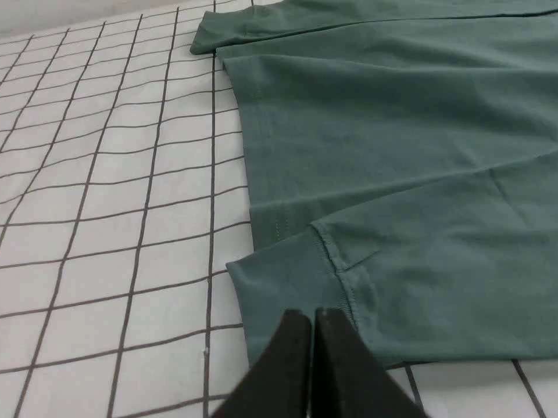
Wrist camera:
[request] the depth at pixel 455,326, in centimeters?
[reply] ~25.8 centimeters
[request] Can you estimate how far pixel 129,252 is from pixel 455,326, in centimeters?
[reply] ~20.4 centimeters
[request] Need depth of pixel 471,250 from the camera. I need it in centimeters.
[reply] ~29.4 centimeters
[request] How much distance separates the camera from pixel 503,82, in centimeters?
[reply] ~40.5 centimeters
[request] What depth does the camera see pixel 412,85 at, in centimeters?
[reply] ~42.8 centimeters
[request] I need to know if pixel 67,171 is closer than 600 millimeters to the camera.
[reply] yes
